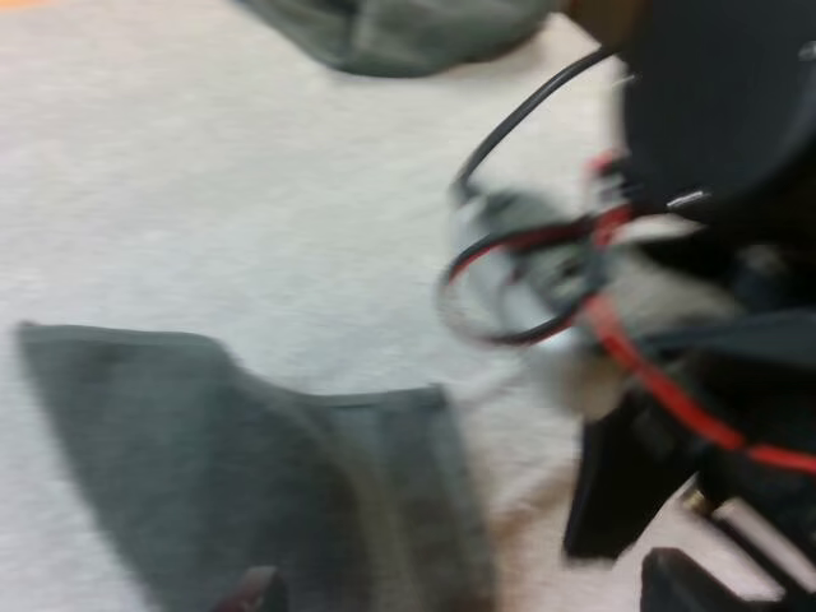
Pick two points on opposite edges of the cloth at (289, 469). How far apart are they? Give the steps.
True span ≈ 18.7 cm
Endpoints: (73, 469), (466, 469)
Apparent span = 466 - 73 = 393 px
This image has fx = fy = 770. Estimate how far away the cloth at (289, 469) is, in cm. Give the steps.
Distance from the camera = focal length * true span / apparent span = 770 * 18.7 / 393 = 36.6 cm
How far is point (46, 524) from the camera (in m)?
0.34
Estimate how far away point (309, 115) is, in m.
0.56
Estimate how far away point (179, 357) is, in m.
0.39
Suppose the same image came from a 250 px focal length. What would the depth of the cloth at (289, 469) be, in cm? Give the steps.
Distance from the camera = focal length * true span / apparent span = 250 * 18.7 / 393 = 11.9 cm
